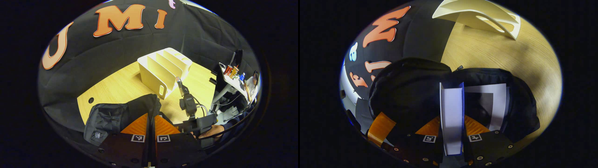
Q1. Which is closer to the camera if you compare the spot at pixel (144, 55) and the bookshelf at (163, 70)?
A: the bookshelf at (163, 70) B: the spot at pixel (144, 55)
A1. A

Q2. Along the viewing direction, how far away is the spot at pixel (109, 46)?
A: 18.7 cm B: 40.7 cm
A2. B

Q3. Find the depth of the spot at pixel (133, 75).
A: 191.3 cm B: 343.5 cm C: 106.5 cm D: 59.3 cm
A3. D

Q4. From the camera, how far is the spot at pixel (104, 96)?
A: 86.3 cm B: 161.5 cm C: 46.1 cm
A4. C

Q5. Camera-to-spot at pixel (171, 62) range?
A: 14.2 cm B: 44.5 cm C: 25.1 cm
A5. B

